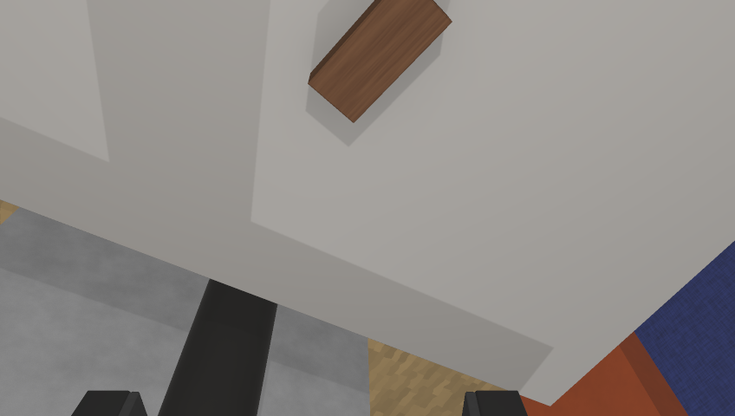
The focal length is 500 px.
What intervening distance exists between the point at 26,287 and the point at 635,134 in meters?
0.687

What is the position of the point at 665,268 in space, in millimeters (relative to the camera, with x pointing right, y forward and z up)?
(204, 346, -41)

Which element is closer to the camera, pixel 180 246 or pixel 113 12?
pixel 113 12

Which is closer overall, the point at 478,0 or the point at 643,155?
the point at 478,0

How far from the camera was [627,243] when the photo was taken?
334 millimetres

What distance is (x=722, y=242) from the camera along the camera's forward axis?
1.100ft

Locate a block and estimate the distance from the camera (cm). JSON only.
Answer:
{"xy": [376, 53], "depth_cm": 24.5}

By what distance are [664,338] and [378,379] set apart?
1262 millimetres

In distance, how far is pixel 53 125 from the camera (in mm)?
282

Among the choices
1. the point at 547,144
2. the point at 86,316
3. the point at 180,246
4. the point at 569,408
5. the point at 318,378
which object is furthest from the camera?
the point at 569,408

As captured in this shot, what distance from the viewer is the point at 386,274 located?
34.3 centimetres

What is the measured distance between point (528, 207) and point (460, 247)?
0.050m

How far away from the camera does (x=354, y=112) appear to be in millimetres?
261

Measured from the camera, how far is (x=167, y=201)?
0.309 metres

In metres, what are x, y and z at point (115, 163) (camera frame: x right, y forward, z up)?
(-0.147, 0.295, 0.026)

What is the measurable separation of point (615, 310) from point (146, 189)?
33.0 centimetres

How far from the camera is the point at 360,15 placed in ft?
0.836

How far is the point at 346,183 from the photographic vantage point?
1.002 feet
